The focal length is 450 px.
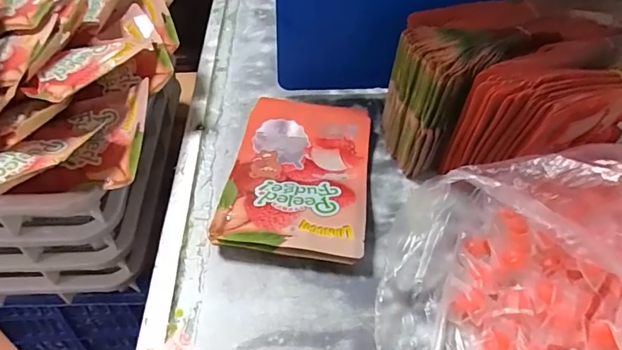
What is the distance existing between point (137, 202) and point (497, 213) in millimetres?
492

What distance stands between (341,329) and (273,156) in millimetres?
234

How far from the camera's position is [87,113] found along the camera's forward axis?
0.55 meters

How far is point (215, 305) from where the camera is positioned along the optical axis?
17.21 inches

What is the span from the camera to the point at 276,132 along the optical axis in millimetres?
589

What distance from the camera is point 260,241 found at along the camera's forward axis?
0.46 metres

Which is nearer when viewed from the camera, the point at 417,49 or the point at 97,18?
the point at 417,49

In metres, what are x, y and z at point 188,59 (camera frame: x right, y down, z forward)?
(-0.310, -0.291, 1.130)

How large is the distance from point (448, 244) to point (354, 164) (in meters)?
0.15

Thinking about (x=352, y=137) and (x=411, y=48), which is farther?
(x=352, y=137)

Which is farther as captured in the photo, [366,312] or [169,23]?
[169,23]

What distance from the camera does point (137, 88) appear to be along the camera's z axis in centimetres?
57.3

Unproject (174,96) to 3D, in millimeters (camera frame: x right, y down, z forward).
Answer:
(-261, -151, 849)

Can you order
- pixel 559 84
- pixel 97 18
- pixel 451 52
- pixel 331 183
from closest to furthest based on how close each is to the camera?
pixel 559 84
pixel 451 52
pixel 331 183
pixel 97 18

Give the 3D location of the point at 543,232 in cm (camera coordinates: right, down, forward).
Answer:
(22.0, 5.4, 43.1)

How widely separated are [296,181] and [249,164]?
0.215 ft

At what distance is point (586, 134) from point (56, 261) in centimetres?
64.5

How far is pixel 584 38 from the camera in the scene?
0.51 m

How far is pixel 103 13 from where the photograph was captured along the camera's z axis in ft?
2.13

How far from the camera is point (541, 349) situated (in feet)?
1.29

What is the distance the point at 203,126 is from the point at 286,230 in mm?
229

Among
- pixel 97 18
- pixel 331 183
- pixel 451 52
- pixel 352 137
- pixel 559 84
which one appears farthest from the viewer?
pixel 97 18

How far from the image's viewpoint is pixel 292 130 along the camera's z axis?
59.3 centimetres
